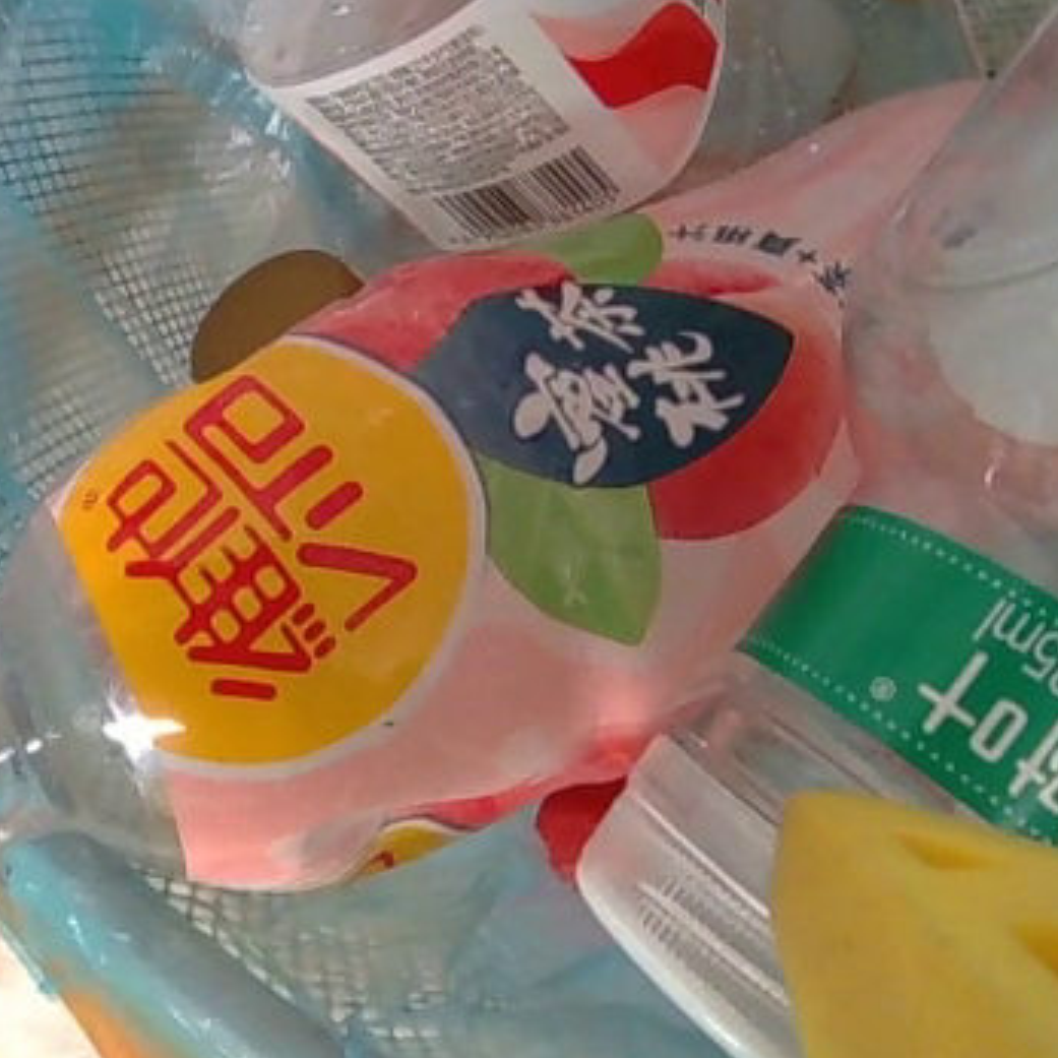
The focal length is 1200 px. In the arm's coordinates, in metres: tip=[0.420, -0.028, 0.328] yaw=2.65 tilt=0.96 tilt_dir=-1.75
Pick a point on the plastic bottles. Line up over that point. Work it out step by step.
Plastic bottles: pixel (403, 553)
Spot straight below the gripper: (809, 932)
Gap right in the image ≈ -0.003 m
Gap up in the image ≈ 0.028 m
Image right, in the arm's axes = (cos(yaw), sin(yaw)) = (cos(2.65), sin(2.65)) = (-0.882, 0.472)
Image up, in the arm's axes = (-sin(yaw), cos(yaw)) = (-0.472, -0.882)
Move = gap right × image right + gap up × image up = -0.003 × (-0.882, 0.472) + 0.028 × (-0.472, -0.882) = (-0.011, -0.026) m
Target = tip + move = (0.420, -0.028) + (-0.011, -0.026) = (0.409, -0.054) m
Length of the move = √((-0.011)² + (-0.026)²) = 0.028 m
Already lined up (within 0.02 m)? 0.028 ≥ 0.02, so no
